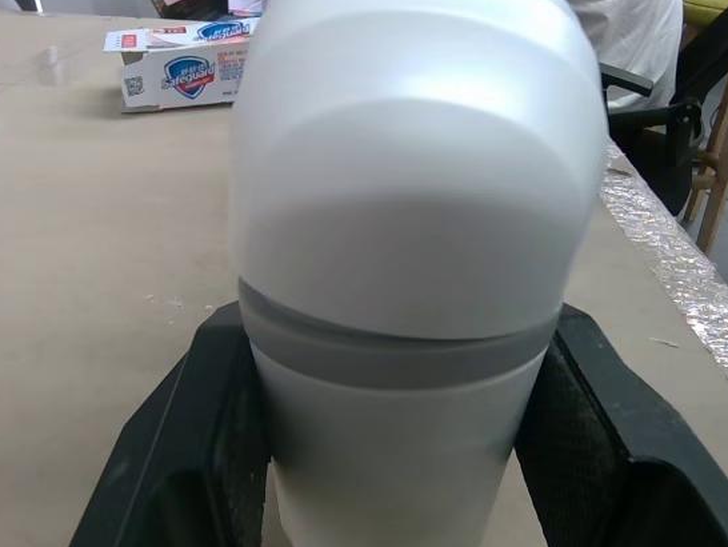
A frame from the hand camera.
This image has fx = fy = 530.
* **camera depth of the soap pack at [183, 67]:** 312 mm
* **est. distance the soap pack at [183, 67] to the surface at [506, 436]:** 306 mm
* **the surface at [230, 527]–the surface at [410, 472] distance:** 25 mm
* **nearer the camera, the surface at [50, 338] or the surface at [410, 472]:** the surface at [410, 472]
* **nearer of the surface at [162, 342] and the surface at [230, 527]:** the surface at [230, 527]
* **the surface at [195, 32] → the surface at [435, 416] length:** 335 mm
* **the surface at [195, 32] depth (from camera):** 329 mm
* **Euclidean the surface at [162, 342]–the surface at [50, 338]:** 34 mm
